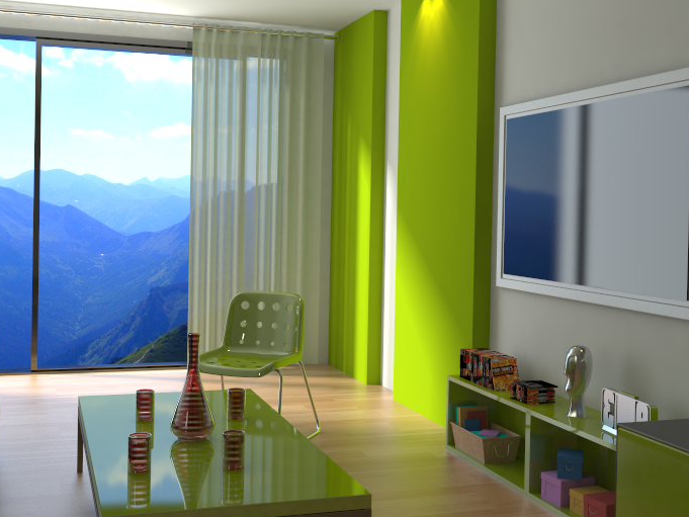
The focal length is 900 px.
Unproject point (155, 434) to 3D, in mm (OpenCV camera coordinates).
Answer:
(-727, 675, 3465)

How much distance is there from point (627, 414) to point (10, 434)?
10.4 feet

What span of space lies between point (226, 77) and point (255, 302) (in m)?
2.31

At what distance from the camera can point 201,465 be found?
10.0ft

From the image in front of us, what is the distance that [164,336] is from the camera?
1282cm

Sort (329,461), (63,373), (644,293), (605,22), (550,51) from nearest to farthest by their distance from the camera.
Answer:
(329,461) → (644,293) → (605,22) → (550,51) → (63,373)

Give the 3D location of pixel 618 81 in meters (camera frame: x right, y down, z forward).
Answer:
(1.15, -0.74, 3.76)

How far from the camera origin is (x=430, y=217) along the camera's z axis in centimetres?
533

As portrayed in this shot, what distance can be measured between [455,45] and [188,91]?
827 cm

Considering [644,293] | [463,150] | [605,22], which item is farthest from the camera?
[463,150]

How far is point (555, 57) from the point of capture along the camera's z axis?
4.22 m

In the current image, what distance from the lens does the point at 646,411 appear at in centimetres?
330

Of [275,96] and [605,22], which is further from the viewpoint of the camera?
[275,96]

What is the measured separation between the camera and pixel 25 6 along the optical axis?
6296 mm

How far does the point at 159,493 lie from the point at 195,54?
4512 millimetres

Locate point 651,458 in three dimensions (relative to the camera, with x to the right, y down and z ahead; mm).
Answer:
(886, 578, 2632)

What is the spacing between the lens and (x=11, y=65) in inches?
474

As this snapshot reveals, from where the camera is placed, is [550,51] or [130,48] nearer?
[550,51]

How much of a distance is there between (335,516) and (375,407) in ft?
9.48

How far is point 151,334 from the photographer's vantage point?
12.8 metres

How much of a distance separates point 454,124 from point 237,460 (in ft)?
8.66

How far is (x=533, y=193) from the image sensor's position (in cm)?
435

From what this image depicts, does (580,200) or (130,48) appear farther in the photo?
(130,48)
